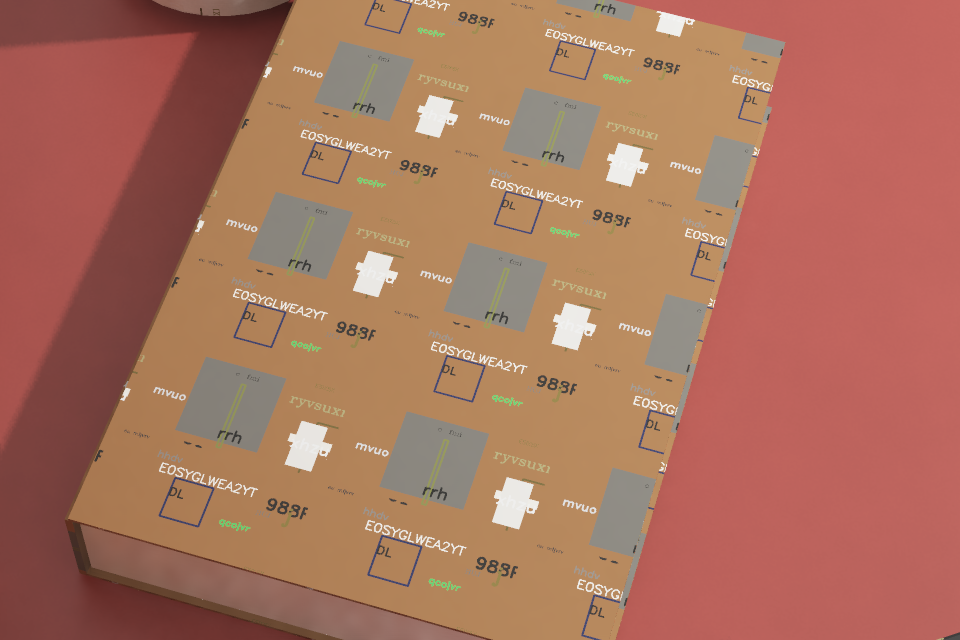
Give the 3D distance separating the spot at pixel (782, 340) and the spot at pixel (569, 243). ~0.066 m
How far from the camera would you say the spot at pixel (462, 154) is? ~0.617 m
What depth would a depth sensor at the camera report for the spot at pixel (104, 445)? ~0.570 m
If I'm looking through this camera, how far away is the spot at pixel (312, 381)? ~0.580 m
